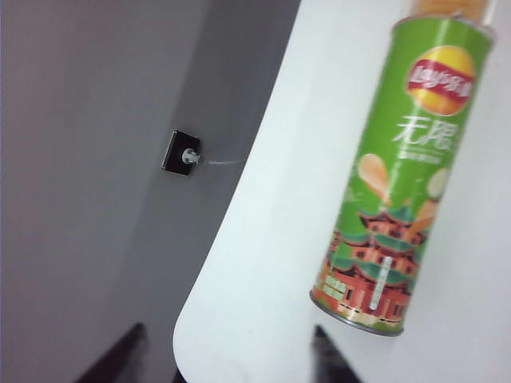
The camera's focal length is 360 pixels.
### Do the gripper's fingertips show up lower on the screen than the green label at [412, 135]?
Yes.

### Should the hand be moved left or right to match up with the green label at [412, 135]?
Right.

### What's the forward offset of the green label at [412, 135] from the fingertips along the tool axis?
15.9 centimetres.

